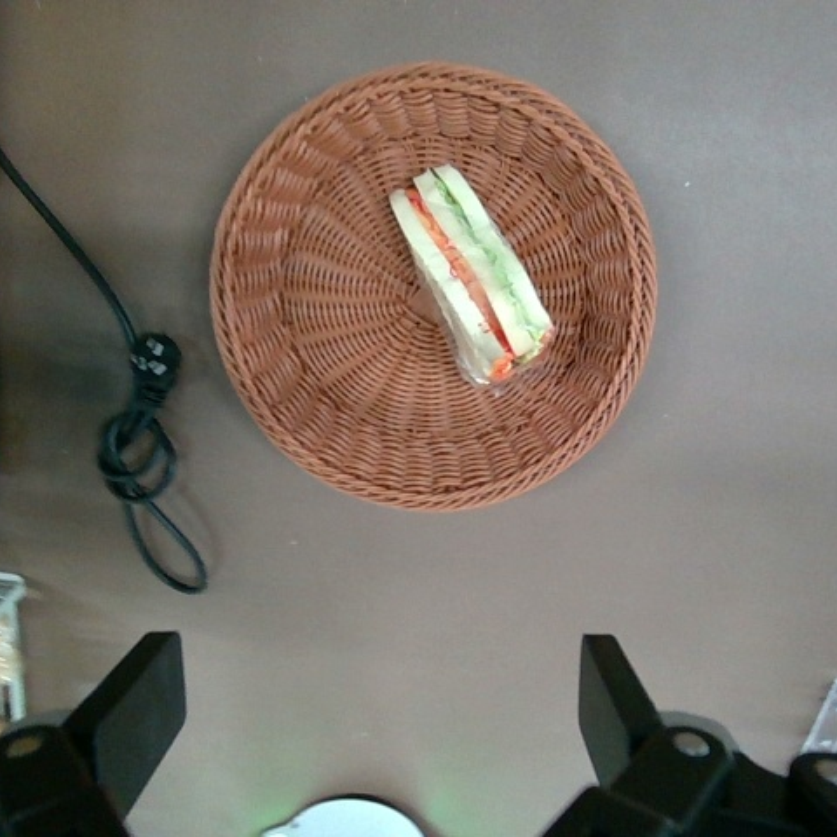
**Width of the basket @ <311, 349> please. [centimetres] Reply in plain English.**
For the basket @ <311, 349>, the width is 29.2 cm.

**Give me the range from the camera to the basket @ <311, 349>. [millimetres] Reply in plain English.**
The camera is separated from the basket @ <311, 349> by 502 mm.

